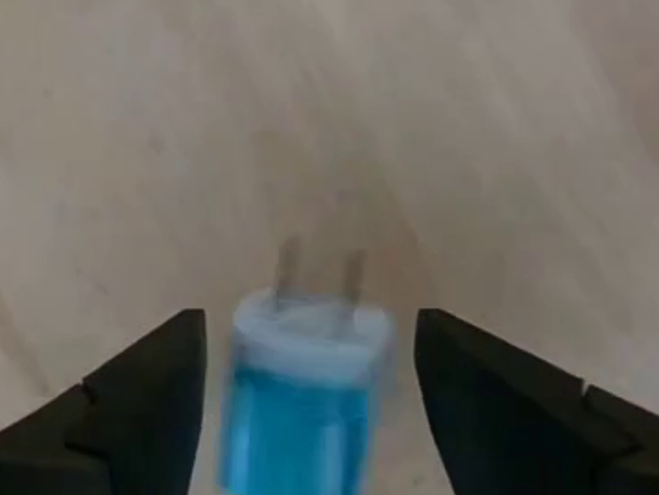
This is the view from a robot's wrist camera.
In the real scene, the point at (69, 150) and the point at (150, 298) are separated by 0.038 meters, point to point.
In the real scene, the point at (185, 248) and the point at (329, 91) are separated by 0.046 meters, point to point.
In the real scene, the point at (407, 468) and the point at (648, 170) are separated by 0.079 meters, point to point.
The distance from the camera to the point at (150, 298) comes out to 0.132 meters.
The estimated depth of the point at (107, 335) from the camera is 0.135 meters.
